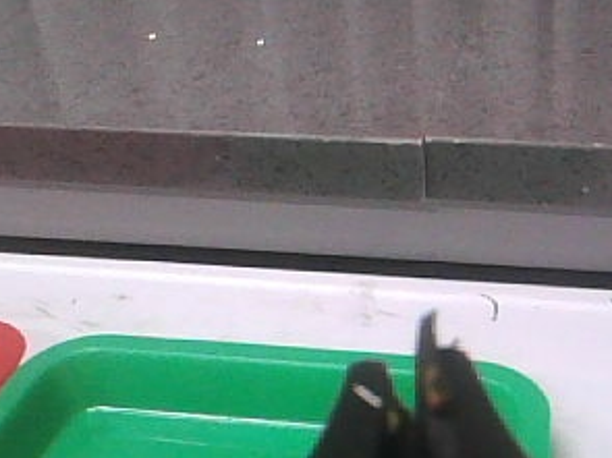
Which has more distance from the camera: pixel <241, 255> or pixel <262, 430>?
pixel <241, 255>
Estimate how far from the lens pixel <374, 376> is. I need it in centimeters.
11.4 centimetres
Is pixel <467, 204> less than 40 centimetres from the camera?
nope
